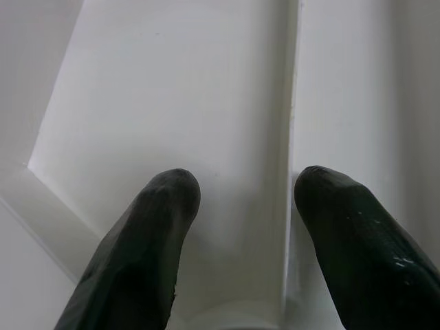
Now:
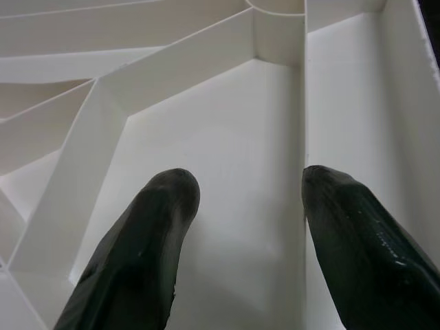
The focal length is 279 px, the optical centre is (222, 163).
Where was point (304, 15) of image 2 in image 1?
out of view
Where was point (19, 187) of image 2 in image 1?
out of view
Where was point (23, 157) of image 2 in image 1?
out of view
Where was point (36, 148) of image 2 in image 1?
out of view
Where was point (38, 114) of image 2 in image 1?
out of view
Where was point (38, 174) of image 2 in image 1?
out of view
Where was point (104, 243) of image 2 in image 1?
on the gripper
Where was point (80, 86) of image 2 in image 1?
out of view
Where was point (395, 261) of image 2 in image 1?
on the gripper
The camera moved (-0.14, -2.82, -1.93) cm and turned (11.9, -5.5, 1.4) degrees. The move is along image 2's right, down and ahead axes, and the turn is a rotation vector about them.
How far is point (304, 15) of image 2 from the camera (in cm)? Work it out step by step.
Match in image 1: out of view, so can't triangulate
Depth by eye ≈ 15.3 cm
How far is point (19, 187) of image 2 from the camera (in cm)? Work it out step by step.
Match in image 1: out of view, so can't triangulate
Depth by eye ≈ 17.3 cm
